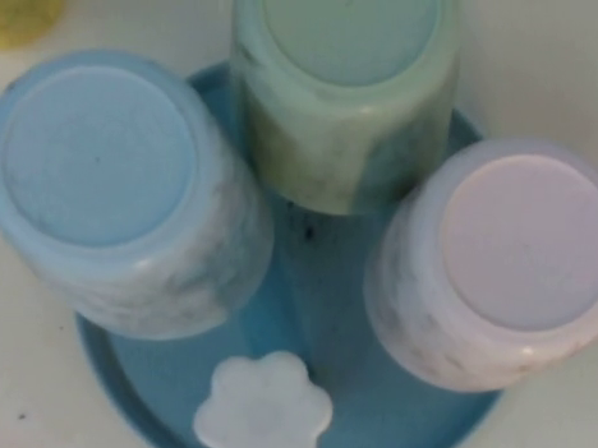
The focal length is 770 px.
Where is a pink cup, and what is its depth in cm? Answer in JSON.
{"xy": [525, 241], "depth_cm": 19.6}
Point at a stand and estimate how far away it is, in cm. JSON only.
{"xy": [366, 433], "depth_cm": 34.0}
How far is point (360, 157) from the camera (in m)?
0.22
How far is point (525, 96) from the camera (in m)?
0.36
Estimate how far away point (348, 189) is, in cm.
24.0
